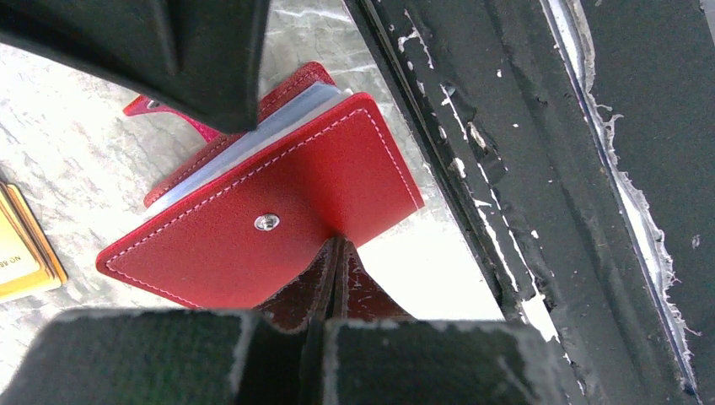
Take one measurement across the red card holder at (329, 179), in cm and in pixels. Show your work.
Real size ≈ 10.0 cm
Opposite edges: (154, 293), (395, 146)
Size in pixels = √((395 − 154)² + (293 − 146)²) = 282 px
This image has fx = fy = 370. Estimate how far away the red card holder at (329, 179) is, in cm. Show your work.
Distance from the camera = focal length × real size / size in pixels = 370 × 10.0 / 282 = 13.1 cm
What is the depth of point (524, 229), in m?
0.176
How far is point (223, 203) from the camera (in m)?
0.115
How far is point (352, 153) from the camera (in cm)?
12.3
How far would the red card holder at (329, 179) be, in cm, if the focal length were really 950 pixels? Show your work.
Distance from the camera = focal length × real size / size in pixels = 950 × 10.0 / 282 = 33.7 cm
